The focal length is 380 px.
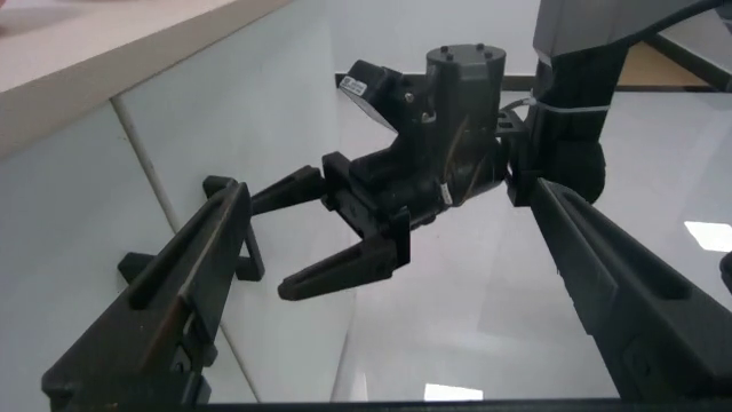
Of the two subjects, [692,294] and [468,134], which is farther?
[468,134]

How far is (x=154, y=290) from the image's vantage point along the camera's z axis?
8.0 centimetres

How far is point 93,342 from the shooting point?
0.068 m

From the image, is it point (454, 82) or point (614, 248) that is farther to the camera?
point (454, 82)

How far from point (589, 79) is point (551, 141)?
0.150 ft

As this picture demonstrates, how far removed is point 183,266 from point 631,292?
0.097 meters

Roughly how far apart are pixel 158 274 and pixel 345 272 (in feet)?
0.508

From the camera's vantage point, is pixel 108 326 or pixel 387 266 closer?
pixel 108 326

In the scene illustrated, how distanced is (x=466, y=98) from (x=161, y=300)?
8.28 inches

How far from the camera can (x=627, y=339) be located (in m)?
0.078

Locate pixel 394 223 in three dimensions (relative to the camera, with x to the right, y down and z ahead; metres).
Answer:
(0.018, 0.009, 0.247)

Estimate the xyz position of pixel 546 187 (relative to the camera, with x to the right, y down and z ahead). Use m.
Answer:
(0.056, -0.007, 0.116)

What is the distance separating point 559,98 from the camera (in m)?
0.256

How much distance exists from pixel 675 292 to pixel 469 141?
18.7cm

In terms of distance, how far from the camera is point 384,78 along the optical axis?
260 mm

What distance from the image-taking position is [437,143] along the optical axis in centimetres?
25.4

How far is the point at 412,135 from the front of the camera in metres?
0.261

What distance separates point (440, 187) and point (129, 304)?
0.213 metres

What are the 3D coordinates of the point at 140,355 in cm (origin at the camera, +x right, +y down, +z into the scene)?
(-4.0, 2.5, 6.5)

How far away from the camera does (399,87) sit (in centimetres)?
26.0

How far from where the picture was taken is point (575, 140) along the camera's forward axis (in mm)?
265
